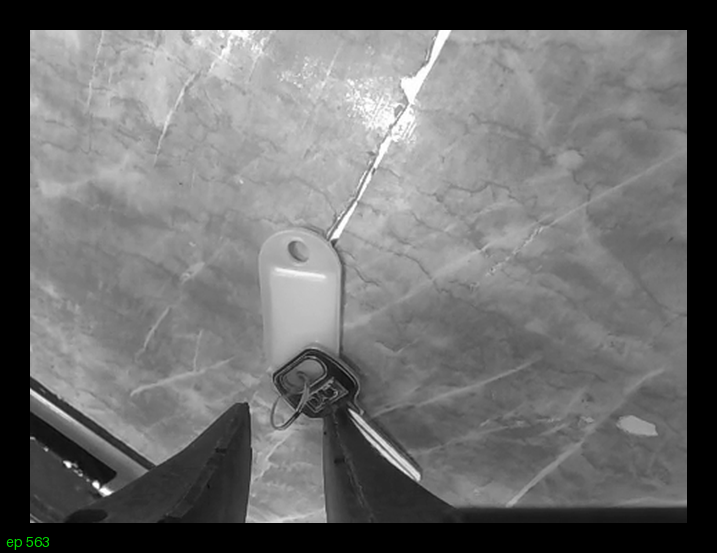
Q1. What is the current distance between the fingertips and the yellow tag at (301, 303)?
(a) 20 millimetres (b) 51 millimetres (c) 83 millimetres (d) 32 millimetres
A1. (d)

